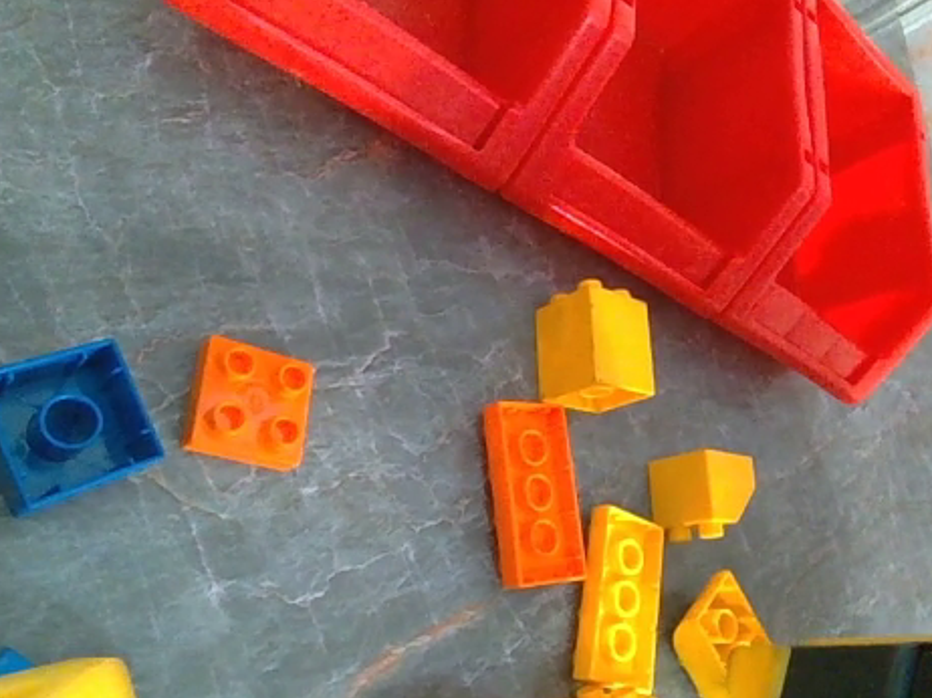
Q1. After a horizontal mirror of the image, is the yellow brick seen at <592, 329> found to the right or left of the blue brick seen at <59, 420>?
A1. Left

Q2. After turning the image 90 degrees counterclockwise, is the yellow brick seen at <592, 329> above or below the blue brick seen at <59, 420>?
A2. Above

Q3. Advising a photographer using on-camera flash on two matching objects: which risks being underexposed, the yellow brick seen at <592, 329> or the blue brick seen at <59, 420>?
A3. The yellow brick

Q4. Does the yellow brick seen at <592, 329> fall short of being as close to the camera as the blue brick seen at <59, 420>?
A4. Yes

